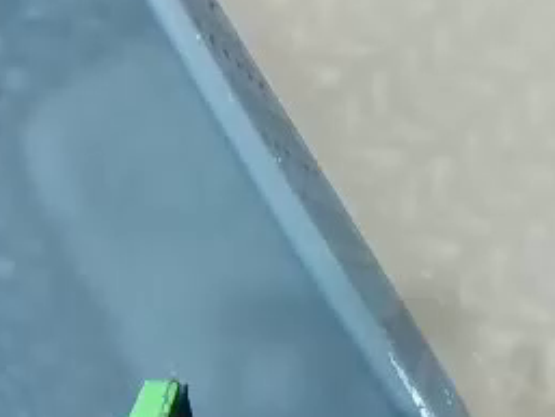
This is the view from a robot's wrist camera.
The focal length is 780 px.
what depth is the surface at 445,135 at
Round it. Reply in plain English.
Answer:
Looking through the camera, the surface at 445,135 is about 25 cm away.
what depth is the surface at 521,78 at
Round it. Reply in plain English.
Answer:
Looking through the camera, the surface at 521,78 is about 24 cm away.
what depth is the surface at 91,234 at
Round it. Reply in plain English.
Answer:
Looking through the camera, the surface at 91,234 is about 27 cm away.
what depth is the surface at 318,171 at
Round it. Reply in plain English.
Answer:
Looking through the camera, the surface at 318,171 is about 26 cm away.
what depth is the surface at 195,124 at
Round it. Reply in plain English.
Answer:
Looking through the camera, the surface at 195,124 is about 27 cm away.
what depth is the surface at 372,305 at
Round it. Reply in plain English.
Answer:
Looking through the camera, the surface at 372,305 is about 13 cm away.
